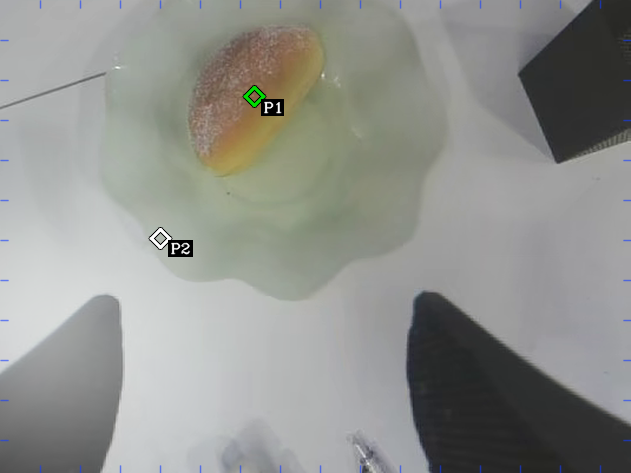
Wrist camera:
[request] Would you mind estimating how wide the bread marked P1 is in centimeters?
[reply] 6.3
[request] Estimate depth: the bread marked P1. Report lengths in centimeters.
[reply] 36.1
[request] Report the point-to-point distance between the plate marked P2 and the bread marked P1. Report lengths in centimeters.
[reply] 10.6
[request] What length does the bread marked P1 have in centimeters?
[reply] 10.9
